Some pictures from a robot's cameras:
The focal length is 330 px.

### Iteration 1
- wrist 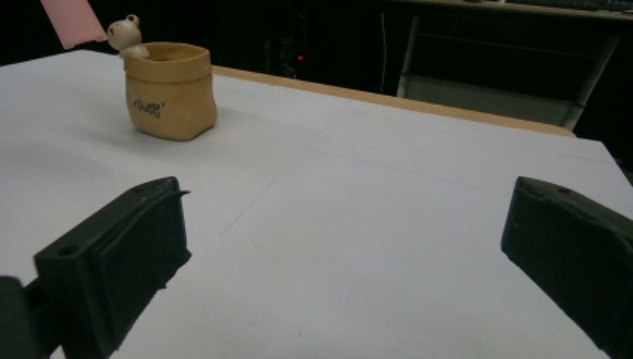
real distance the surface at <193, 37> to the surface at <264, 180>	51.7 inches
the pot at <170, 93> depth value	11.3 inches

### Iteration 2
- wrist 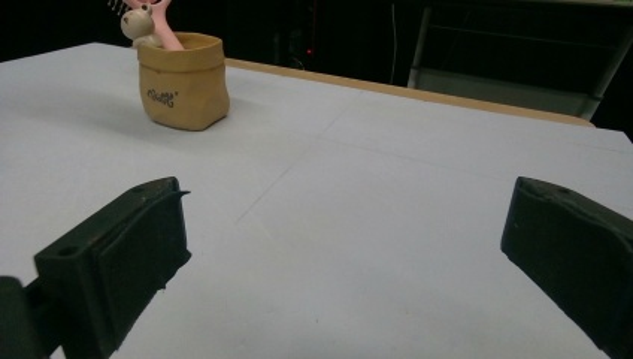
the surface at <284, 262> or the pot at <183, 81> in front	the surface at <284, 262>
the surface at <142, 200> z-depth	2.9 inches
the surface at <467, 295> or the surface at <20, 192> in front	the surface at <467, 295>
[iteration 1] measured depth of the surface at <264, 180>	10.5 inches
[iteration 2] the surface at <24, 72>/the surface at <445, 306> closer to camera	the surface at <445, 306>
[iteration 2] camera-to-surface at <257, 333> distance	5.9 inches
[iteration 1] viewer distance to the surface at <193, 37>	52.9 inches
